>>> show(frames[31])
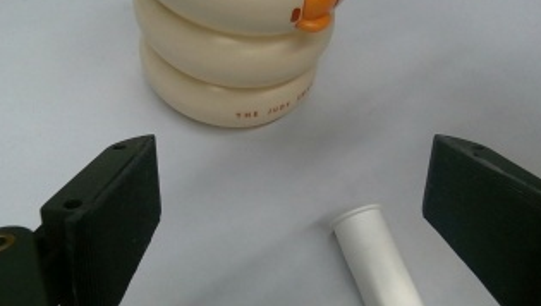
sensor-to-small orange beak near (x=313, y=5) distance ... 14.6 centimeters.
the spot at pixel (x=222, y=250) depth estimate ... 17.7 centimeters.
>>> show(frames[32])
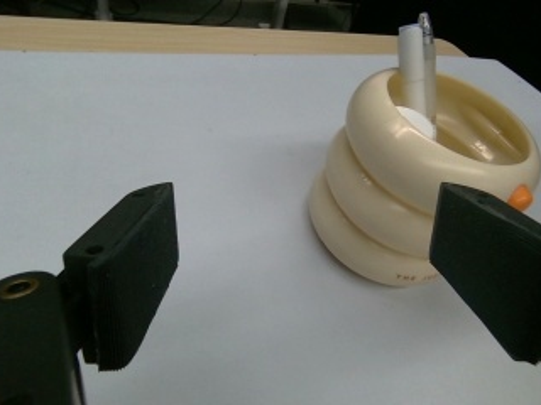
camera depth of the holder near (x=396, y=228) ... 18.4 centimeters.
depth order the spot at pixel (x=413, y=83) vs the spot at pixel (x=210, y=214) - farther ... The spot at pixel (x=210, y=214).
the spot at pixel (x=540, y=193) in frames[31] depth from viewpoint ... 7.3 centimeters.
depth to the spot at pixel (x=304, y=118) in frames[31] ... 23.0 centimeters.
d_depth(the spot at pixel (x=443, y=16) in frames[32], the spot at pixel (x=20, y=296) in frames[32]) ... 104.9 centimeters.
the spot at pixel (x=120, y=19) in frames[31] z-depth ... 24.7 centimeters.
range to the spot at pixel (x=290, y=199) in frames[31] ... 19.7 centimeters.
